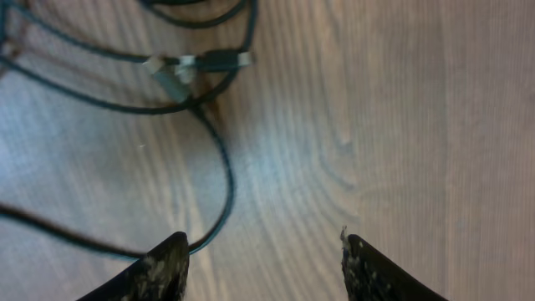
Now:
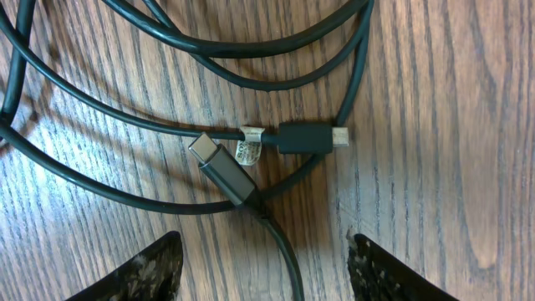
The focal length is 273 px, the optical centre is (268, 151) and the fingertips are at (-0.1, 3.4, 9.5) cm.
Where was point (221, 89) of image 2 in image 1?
[161, 30]
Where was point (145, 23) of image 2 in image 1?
out of view
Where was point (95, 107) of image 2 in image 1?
[68, 42]
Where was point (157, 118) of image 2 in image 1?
[115, 51]
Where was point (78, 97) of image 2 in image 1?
[53, 34]
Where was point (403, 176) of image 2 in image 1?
[289, 88]
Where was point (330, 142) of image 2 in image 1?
[238, 63]
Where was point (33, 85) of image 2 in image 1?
[10, 27]
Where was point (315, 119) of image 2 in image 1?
[227, 49]
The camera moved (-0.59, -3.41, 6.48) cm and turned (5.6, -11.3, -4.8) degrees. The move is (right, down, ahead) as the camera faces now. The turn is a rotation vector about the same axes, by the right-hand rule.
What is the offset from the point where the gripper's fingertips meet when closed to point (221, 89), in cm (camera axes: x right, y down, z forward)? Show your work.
Match in image 1: (161, 30)
Lens distortion: small
Corrected for the turn = (161, 30) rotated by (-5.6, 11.3, 4.8) degrees = (230, 60)
Shift in y = 60 - 89 = -29 px
Pixels from centre = 60 - 151 = -91 px
Depth = (focal length × move down - pixels from centre × move ahead) / shift = (273 × (-3.41) - (-91) × 6.48) / (-29) = (-930.93 - (-589.68)) / (-29) = -341.25 / (-29) = 11.8 cm
Right of the camera = (x - centre x) × depth / focal length = (221 - 268) × 11.8 / 273 = -2.0 cm
Down from the camera = (y - centre y) × depth / focal length = (89 - 151) × 11.8 / 273 = -2.7 cm
From the fingertips = (right, down, depth) - fingertips = (-2.0, -2.7, 11.8) - (-0.1, 3.4, 9.5) = (-1.9, -6.1, 2.3) cm
Would closing now pinch that exact spot? no
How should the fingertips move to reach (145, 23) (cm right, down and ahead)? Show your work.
Match in image 1: out of view, so can't triangulate
Estimated depth ≈ 9.0 cm
Right of the camera = (x - centre x) × depth / focal length = (145 - 268) × 9.0 / 273 = -4.1 cm
Down from the camera = (y - centre y) × depth / focal length = (23 - 151) × 9.0 / 273 = -4.2 cm
From the fingertips = (right, down, depth) - fingertips = (-4.1, -4.2, 9.0) - (-0.1, 3.4, 9.5) = (-4.0, -7.6, -0.5) cm
Would closing now pinch that exact spot? no
